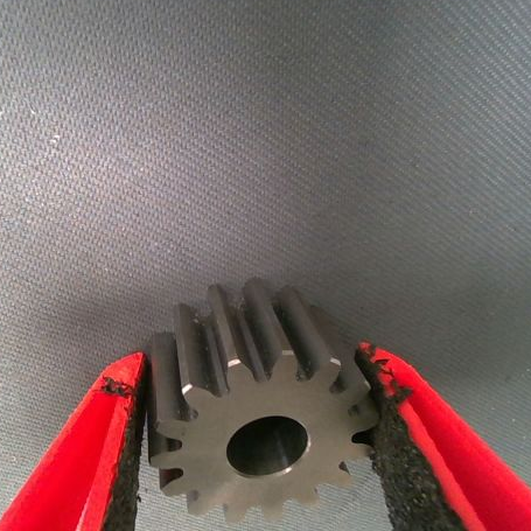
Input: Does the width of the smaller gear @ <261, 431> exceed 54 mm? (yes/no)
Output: no
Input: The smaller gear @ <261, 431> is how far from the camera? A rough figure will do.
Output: 88 mm
